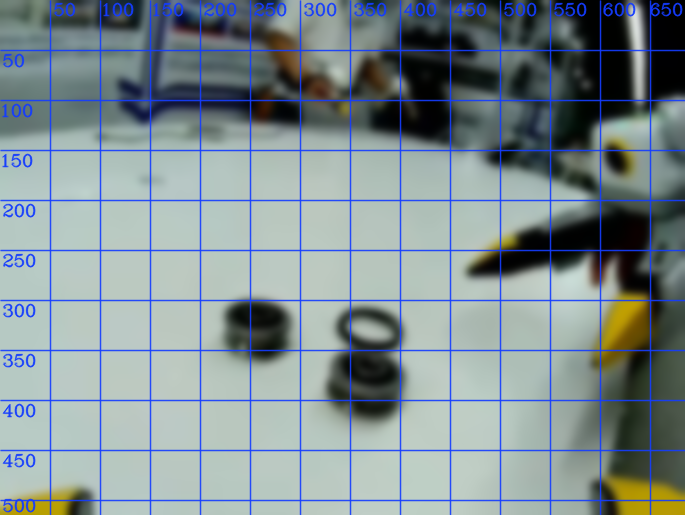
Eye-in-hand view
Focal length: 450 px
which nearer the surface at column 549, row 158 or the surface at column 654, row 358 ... The surface at column 654, row 358
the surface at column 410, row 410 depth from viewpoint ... 23.4 centimeters
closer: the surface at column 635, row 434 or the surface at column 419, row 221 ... The surface at column 635, row 434
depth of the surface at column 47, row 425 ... 16.5 centimeters
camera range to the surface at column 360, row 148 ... 123.1 centimeters
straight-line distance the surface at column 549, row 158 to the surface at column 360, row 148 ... 301.5 centimeters
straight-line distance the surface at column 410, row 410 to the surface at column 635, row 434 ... 16.2 centimeters
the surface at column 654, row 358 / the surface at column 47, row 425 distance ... 44.9 centimeters
